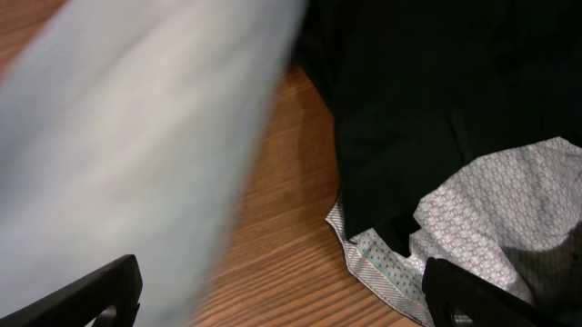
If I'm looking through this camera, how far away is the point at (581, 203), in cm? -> around 25.1cm
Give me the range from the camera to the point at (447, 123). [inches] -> around 8.5in
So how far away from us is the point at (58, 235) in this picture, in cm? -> around 25.0cm
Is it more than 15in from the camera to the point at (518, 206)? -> no
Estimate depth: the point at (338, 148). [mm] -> around 226mm
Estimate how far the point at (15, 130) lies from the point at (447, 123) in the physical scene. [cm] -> around 35.7cm
